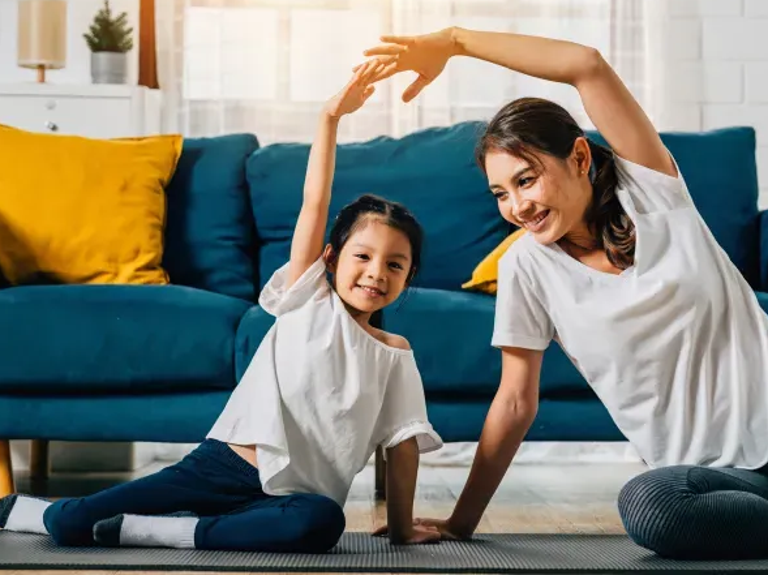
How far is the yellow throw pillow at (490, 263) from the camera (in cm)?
278.2
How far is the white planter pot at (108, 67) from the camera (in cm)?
364.6
